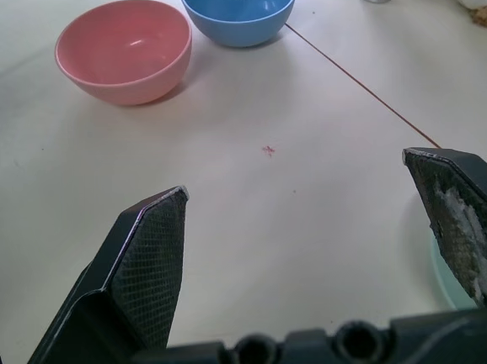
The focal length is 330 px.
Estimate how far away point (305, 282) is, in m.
0.251
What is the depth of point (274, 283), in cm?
24.9
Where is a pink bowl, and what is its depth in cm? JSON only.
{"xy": [124, 50], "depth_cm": 36.9}
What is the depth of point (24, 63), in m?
0.378
